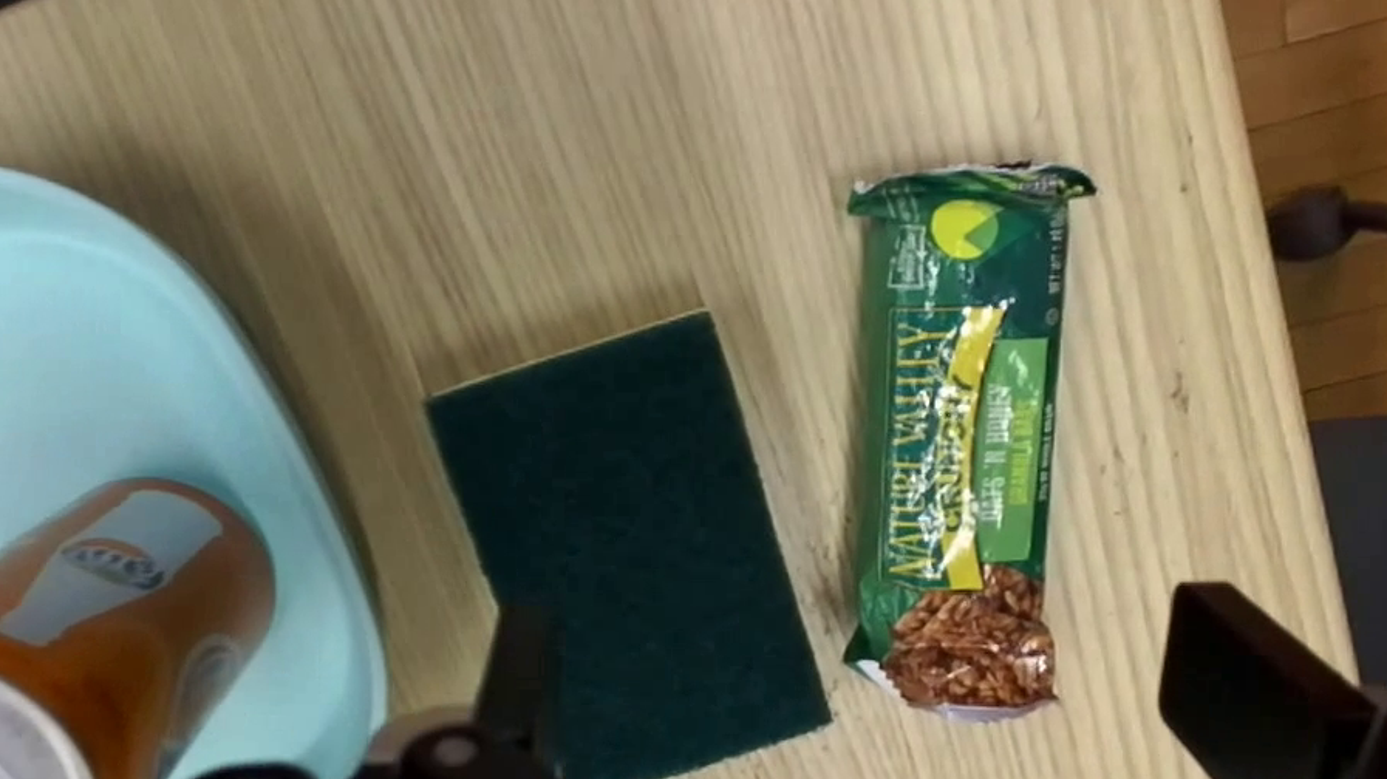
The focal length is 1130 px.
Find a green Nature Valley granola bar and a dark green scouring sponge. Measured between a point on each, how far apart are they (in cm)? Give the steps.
Green Nature Valley granola bar: at (967, 223), depth ≈ 24.7 cm
Dark green scouring sponge: at (596, 444), depth ≈ 26.4 cm
Gap in the image plane ≈ 9.5 cm
Depth gap = 26.4 − 24.7 = 1.7 cm
Straight-line distance = √(gap in the image plane² + depth gap²) = √(9.5² + 1.7²) = 9.7 cm
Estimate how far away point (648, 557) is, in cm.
27.2
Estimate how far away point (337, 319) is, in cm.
27.2
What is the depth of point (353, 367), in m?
0.275
